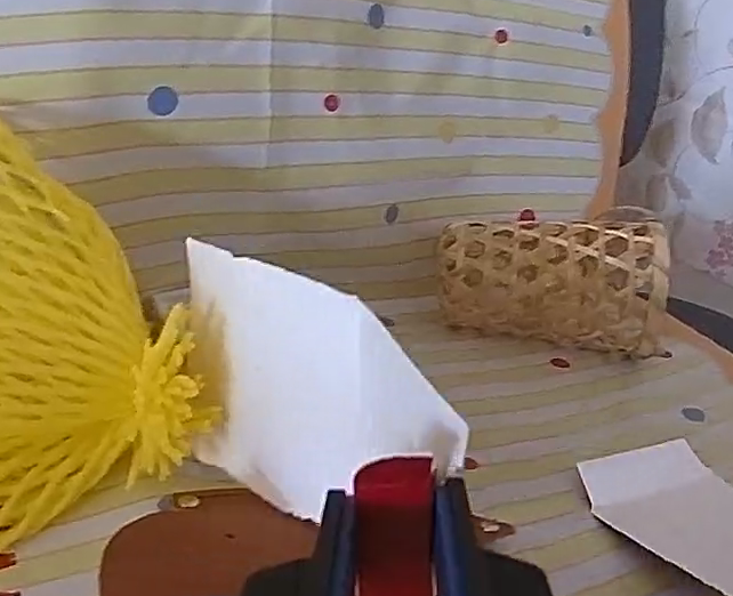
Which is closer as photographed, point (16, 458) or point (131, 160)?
point (16, 458)

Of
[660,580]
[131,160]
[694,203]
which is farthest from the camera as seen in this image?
[694,203]

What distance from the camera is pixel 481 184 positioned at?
0.470 metres

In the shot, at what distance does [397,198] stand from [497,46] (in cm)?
12.5

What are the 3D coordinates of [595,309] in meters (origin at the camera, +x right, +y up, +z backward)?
(0.133, -0.006, -0.395)

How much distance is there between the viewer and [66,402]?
0.229 metres

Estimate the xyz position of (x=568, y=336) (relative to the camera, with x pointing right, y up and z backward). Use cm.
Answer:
(12.2, -2.3, -41.6)

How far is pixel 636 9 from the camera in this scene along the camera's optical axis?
0.493 metres

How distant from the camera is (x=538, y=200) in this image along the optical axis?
1.637ft

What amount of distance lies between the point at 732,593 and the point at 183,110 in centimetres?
31.5

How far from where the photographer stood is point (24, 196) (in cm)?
23.4

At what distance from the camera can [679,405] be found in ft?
1.251

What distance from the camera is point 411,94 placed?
0.413 metres

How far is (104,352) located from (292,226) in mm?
177

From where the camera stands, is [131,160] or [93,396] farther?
[131,160]

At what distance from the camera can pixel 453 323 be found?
1.433 ft

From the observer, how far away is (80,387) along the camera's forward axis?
23.2 cm

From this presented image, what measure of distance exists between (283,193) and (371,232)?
0.067 m

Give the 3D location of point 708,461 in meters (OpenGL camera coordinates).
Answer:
(0.179, -0.084, -0.331)

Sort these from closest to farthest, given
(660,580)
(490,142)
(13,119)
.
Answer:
1. (660,580)
2. (13,119)
3. (490,142)

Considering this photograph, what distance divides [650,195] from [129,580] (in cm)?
74.6

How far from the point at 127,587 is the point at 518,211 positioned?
1.266ft

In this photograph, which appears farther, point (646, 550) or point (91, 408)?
point (646, 550)
